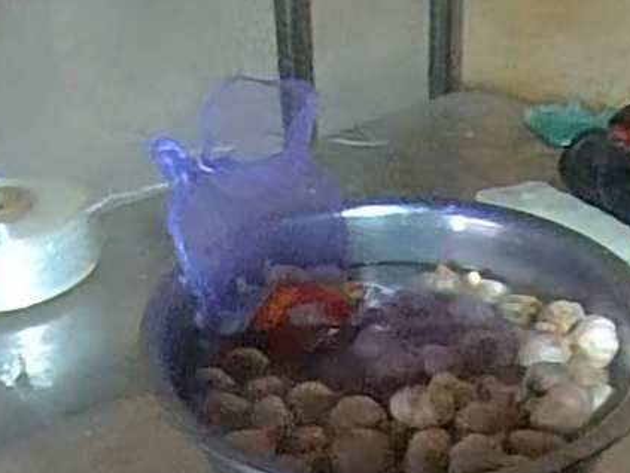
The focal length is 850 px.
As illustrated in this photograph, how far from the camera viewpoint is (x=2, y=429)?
882mm

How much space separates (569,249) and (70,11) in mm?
762

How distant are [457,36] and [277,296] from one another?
0.96 metres

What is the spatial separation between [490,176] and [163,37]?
620 mm

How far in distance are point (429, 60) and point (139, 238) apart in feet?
2.25

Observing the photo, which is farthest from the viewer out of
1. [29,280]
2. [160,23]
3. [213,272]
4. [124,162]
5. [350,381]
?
[124,162]

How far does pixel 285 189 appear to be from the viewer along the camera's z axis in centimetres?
86.8

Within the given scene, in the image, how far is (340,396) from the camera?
0.73 m

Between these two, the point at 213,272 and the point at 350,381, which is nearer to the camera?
the point at 350,381

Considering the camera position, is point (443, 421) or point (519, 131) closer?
point (443, 421)

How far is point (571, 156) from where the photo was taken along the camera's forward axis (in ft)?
4.20

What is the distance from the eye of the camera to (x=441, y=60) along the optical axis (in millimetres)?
1721

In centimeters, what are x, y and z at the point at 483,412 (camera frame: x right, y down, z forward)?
(13.1, 13.8, 66.4)

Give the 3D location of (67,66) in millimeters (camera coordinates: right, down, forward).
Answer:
(-374, -258, 1281)

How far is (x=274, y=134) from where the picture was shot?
87.0 cm

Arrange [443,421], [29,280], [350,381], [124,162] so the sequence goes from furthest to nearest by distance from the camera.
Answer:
[124,162], [29,280], [350,381], [443,421]

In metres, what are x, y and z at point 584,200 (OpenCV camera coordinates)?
(0.387, -0.052, 1.231)

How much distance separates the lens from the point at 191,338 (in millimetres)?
805

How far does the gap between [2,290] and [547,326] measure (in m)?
0.66

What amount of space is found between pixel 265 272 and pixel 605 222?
55.8cm

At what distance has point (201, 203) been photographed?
804 mm

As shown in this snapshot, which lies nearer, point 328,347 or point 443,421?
point 443,421

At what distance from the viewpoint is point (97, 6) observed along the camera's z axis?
1.18 meters
